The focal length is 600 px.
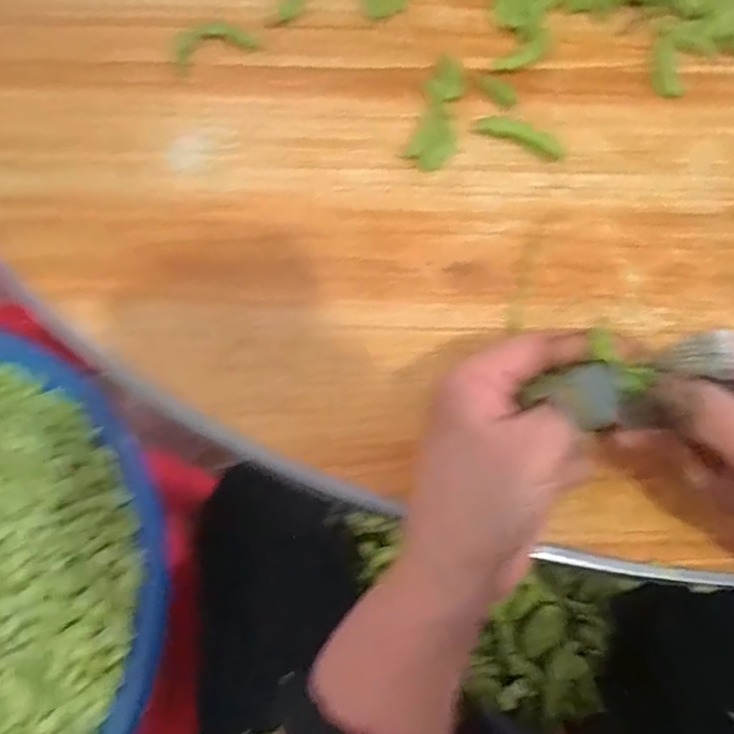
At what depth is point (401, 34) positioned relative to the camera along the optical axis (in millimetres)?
413

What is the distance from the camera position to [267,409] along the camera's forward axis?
299 mm

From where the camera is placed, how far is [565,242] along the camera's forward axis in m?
0.348

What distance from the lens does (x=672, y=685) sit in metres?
0.484

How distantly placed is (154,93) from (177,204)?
0.293 ft

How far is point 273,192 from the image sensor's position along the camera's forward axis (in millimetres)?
357

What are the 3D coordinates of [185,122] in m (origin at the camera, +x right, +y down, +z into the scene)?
(-0.113, -0.152, 0.374)

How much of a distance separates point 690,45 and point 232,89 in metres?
0.313

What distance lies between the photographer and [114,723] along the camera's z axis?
352 mm

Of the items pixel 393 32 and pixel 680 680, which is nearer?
pixel 393 32

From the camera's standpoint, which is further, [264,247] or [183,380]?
[264,247]

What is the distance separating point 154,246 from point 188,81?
130mm

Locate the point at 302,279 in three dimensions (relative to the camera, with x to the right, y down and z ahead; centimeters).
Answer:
(-3.5, -4.8, 33.1)

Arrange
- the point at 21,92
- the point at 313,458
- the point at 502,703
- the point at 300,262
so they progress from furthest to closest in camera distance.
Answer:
the point at 502,703 > the point at 21,92 > the point at 300,262 > the point at 313,458

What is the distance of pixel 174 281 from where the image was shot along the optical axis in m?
0.320

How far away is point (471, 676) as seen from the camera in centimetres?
47.4

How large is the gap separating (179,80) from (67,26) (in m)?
0.093

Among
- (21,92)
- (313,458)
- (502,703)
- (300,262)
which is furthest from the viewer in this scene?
(502,703)

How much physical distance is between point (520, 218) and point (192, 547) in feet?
1.317

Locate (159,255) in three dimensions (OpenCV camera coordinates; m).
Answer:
(-0.113, -0.061, 0.327)

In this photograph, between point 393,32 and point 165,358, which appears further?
point 393,32

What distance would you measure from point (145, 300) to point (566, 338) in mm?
209

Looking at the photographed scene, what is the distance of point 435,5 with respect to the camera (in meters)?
0.424
